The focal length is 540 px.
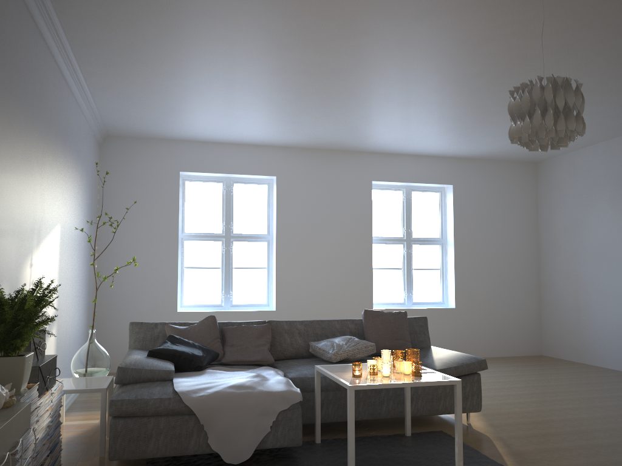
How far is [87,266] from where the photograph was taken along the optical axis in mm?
5678

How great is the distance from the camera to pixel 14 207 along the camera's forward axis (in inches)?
119

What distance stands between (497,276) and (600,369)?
5.78ft

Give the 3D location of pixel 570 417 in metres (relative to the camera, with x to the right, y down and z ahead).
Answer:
(2.03, 1.38, 4.22)

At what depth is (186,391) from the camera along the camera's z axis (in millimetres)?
3095

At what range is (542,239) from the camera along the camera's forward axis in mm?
7751

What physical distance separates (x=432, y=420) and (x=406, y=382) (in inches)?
53.0

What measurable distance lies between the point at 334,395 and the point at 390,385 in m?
0.85

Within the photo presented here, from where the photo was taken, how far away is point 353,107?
5367mm

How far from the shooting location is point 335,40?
386cm

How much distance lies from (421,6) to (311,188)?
3780 mm

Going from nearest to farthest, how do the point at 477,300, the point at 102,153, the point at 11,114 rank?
1. the point at 11,114
2. the point at 102,153
3. the point at 477,300

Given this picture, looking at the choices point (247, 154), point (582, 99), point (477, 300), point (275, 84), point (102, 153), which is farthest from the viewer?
point (477, 300)

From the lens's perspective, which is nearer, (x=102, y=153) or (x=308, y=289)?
(x=102, y=153)

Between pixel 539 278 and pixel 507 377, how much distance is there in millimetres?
2390

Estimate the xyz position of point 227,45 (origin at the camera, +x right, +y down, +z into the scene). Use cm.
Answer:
(-61, -144, 395)

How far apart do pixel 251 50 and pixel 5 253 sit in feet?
7.34

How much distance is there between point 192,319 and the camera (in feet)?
21.4

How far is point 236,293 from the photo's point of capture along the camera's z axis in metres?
6.93

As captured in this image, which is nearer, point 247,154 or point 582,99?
point 582,99

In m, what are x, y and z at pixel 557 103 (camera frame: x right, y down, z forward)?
(1.16, -0.65, 2.53)

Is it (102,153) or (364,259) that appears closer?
(102,153)

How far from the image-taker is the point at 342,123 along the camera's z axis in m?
5.90
